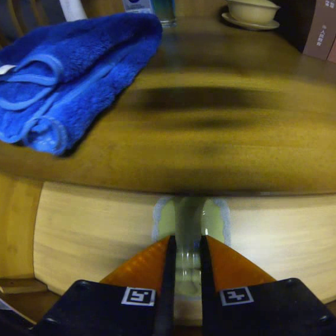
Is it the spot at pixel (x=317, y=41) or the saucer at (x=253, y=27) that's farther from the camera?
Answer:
saucer at (x=253, y=27)
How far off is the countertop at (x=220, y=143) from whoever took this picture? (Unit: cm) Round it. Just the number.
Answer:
11
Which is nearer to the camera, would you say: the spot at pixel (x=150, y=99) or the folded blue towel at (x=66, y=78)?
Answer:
folded blue towel at (x=66, y=78)
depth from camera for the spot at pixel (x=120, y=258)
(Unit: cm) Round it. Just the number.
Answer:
11
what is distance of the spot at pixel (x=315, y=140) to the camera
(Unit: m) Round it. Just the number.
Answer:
0.10
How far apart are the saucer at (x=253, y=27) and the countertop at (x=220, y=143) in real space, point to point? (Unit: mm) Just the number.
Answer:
229
